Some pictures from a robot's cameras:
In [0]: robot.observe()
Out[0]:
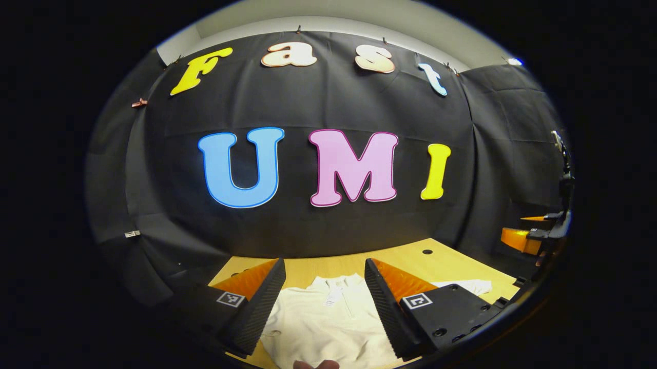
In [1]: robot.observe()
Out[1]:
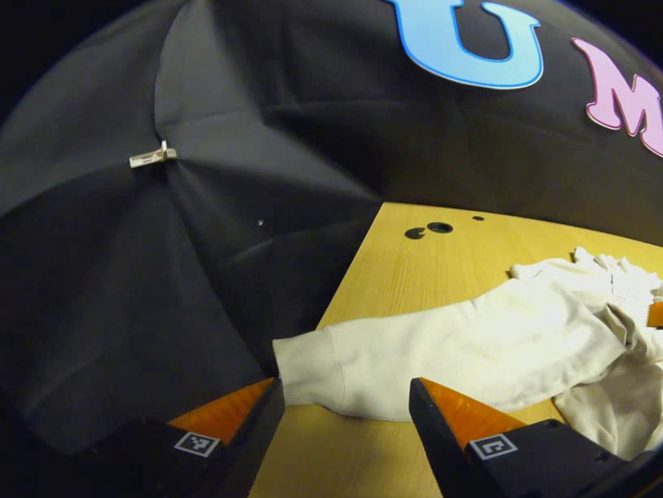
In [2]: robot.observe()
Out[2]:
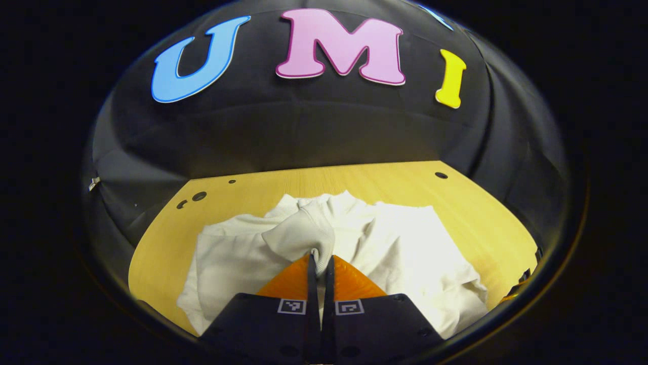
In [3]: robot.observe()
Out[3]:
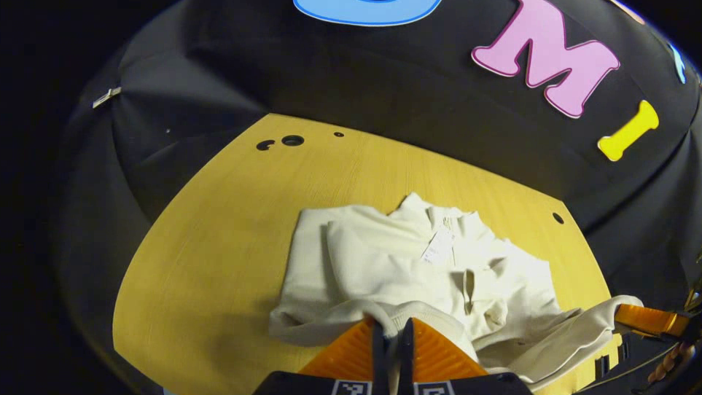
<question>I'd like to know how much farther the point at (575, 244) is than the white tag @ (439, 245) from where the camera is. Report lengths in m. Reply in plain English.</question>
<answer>by 0.080 meters</answer>
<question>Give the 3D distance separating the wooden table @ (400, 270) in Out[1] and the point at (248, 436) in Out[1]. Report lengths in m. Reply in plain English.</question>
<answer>Around 0.335 meters, point to point.</answer>
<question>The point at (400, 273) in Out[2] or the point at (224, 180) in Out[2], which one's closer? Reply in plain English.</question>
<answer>The point at (400, 273) in Out[2] is the nearer one.</answer>
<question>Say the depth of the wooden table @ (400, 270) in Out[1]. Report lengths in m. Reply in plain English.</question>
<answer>Approximately 0.375 meters.</answer>
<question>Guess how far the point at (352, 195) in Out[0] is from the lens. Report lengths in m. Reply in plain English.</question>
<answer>Estimated at 0.626 meters.</answer>
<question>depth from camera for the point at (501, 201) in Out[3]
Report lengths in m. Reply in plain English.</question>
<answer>Estimated at 0.524 meters.</answer>
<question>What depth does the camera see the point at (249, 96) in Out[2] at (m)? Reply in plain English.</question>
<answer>0.322 meters, roughly.</answer>
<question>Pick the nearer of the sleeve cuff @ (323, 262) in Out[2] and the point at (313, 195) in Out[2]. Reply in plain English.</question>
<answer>The sleeve cuff @ (323, 262) in Out[2] is closer.</answer>
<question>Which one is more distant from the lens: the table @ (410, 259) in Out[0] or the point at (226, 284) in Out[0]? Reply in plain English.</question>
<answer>the table @ (410, 259) in Out[0]</answer>
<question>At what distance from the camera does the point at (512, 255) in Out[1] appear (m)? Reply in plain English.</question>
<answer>Close to 0.380 meters.</answer>
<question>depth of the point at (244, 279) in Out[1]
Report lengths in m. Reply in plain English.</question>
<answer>0.561 meters.</answer>
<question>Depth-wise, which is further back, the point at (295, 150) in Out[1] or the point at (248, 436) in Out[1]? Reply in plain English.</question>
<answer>That's the point at (295, 150) in Out[1].</answer>
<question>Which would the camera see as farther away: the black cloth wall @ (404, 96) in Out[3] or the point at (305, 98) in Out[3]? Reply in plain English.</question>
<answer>Probably the point at (305, 98) in Out[3].</answer>
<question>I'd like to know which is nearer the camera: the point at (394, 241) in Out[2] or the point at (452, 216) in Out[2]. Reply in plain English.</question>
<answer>Going with the point at (394, 241) in Out[2].</answer>
